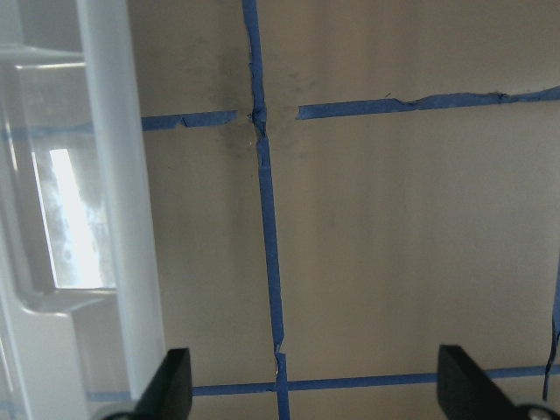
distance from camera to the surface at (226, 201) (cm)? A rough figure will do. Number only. 32
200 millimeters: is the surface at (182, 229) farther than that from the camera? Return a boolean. True
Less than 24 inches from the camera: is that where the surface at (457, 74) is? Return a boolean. True
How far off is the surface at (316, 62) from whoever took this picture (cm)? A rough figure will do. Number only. 29
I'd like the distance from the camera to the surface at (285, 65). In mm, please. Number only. 295
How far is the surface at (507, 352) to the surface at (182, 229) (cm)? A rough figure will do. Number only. 30
